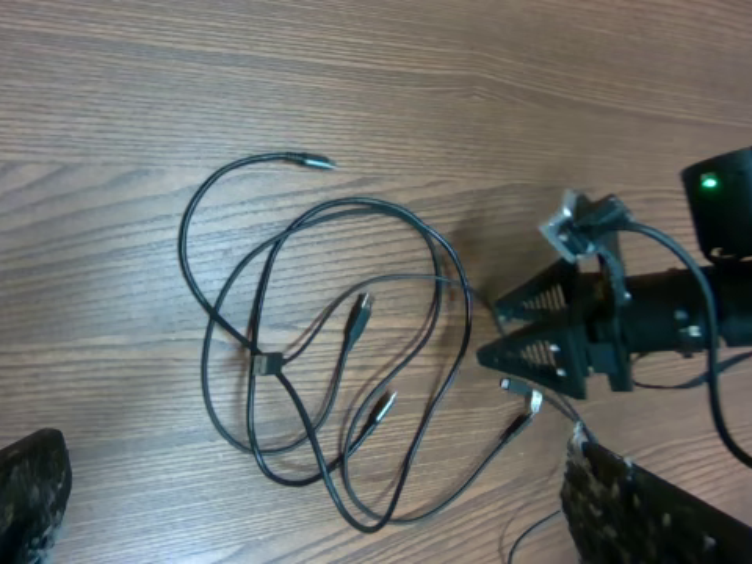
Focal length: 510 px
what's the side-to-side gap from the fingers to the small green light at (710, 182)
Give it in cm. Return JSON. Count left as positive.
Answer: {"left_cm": -25.1}
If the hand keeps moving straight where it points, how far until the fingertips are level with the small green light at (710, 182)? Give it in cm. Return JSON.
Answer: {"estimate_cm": 25.3}
